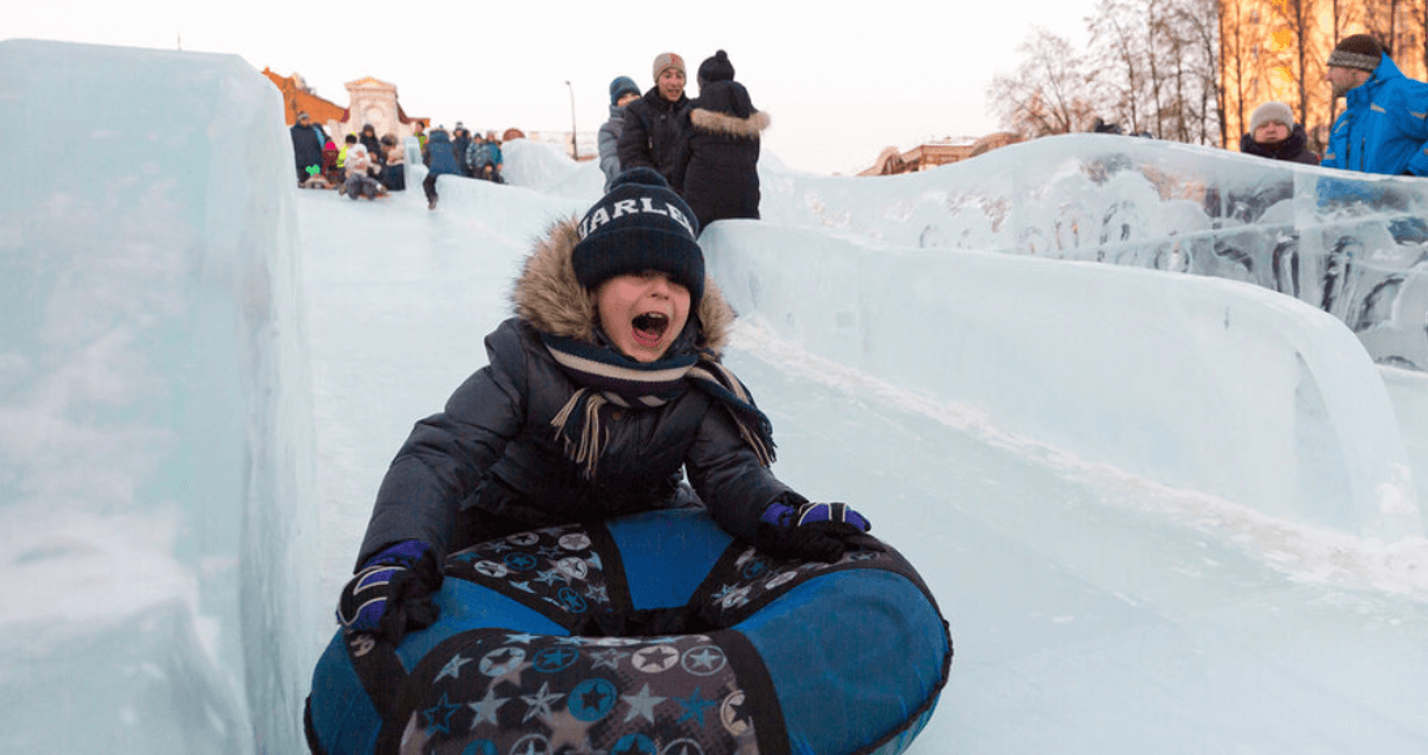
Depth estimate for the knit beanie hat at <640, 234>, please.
1.80 metres.
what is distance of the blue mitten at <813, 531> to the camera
1.67 metres.
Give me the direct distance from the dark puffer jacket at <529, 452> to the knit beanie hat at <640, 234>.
0.40 metres.
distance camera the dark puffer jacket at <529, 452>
1.91 metres.
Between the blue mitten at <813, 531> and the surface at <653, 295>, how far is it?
0.44 metres.
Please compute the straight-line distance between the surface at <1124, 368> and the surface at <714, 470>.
1.30 metres.
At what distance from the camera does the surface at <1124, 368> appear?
2.78 metres.
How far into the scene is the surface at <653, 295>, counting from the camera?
1.82 metres.
